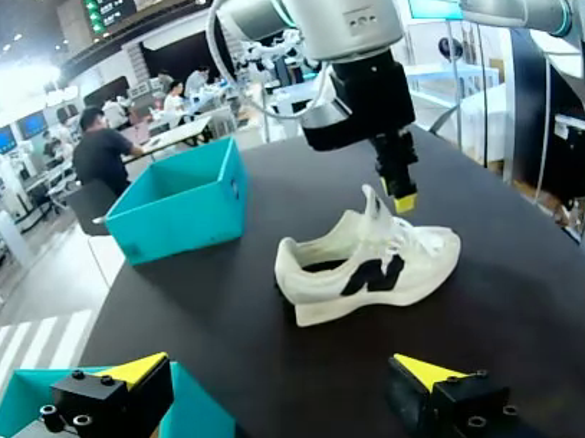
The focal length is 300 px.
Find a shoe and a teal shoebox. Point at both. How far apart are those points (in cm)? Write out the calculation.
Shoe: pixel (375, 259), depth: about 38.7 cm
Teal shoebox: pixel (184, 204), depth: about 60.7 cm
Difference across the image: about 34.1 cm
Depth difference = 60.7 - 38.7 = 22.0 cm
Straight-line distance = sqrt(difference across the image^2 + depth difference^2) = sqrt(34.1^2 + 22.0^2) = 40.6 cm
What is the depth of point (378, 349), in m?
0.366
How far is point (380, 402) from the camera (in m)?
0.307
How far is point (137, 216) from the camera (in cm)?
61.1
